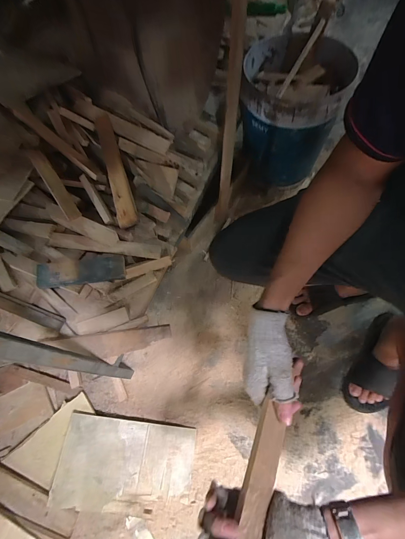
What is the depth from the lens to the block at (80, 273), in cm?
57.3
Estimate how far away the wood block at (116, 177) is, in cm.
63.3
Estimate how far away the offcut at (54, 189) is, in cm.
59.1
